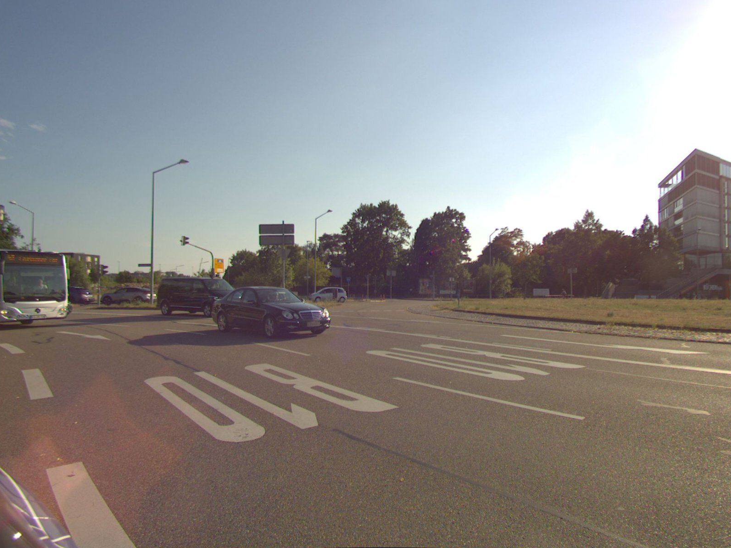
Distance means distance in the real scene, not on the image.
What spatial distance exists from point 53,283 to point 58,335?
5806 millimetres

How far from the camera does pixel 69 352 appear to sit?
36.0ft

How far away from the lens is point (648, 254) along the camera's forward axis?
6385 centimetres

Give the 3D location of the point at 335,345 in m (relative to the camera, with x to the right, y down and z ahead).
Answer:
(-0.74, 1.72, 11.35)

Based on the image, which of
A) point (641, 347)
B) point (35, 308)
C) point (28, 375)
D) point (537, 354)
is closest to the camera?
point (28, 375)

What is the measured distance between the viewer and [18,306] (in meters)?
18.3

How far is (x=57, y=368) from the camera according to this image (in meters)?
8.82

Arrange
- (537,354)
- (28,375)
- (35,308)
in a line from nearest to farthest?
(28,375), (537,354), (35,308)

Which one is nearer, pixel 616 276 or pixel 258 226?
pixel 258 226

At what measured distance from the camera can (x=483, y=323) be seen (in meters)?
16.9

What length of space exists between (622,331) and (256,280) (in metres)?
48.5

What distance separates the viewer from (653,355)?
9.02 meters

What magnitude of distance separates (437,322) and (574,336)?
6.33 meters

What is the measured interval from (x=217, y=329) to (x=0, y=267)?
382 inches

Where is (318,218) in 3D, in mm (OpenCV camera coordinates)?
(-5421, -6324, 53811)

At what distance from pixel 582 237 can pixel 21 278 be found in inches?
2606

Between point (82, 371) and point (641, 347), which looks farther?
point (641, 347)

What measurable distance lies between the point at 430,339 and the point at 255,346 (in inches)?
181

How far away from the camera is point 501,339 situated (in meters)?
12.2

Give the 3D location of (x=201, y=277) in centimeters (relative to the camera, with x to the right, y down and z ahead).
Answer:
(-1963, 40, 5574)

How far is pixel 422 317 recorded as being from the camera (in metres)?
21.0

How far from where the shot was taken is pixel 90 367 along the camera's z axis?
8.73 meters

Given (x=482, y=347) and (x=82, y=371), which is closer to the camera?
(x=82, y=371)
